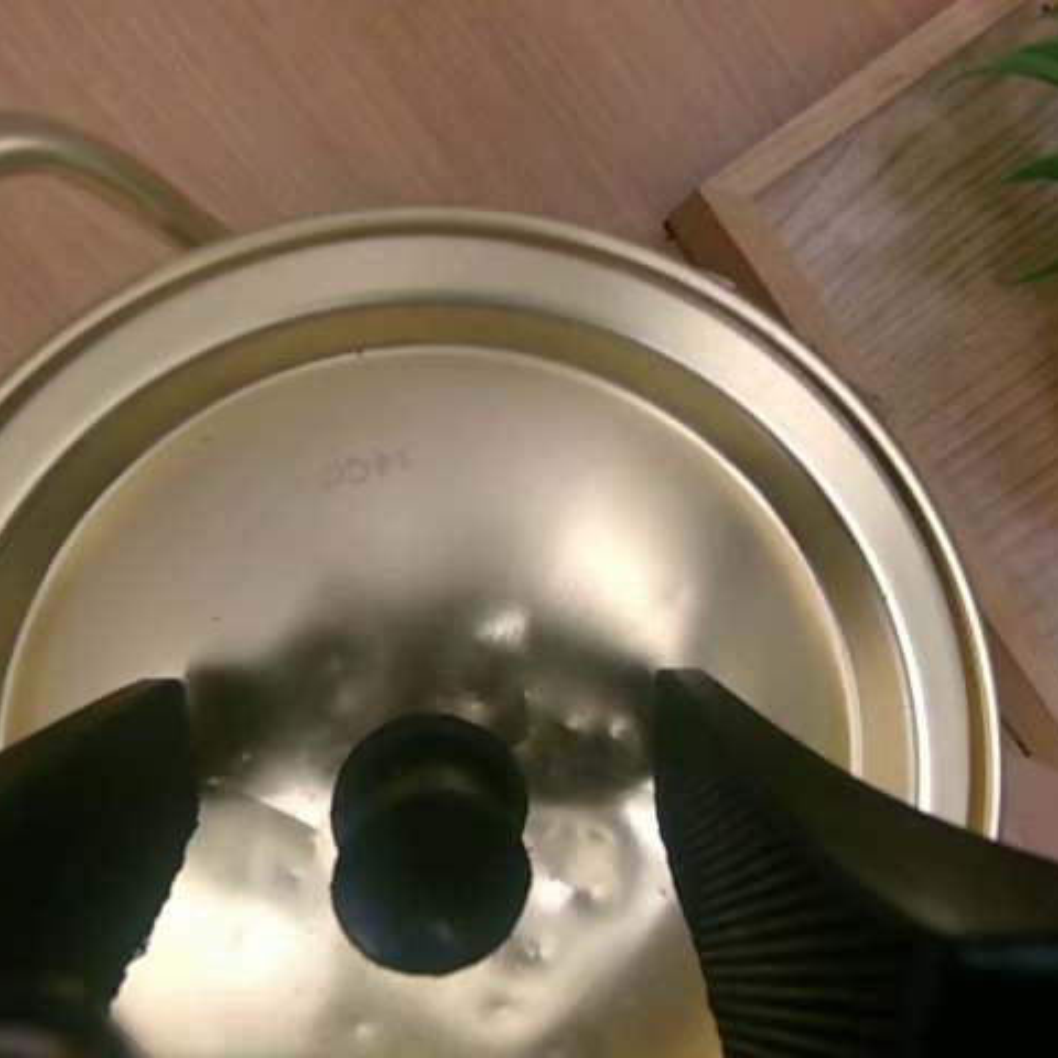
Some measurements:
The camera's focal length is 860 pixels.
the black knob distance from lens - 9.9 centimetres
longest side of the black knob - 3.4 centimetres
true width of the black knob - 2.3 centimetres
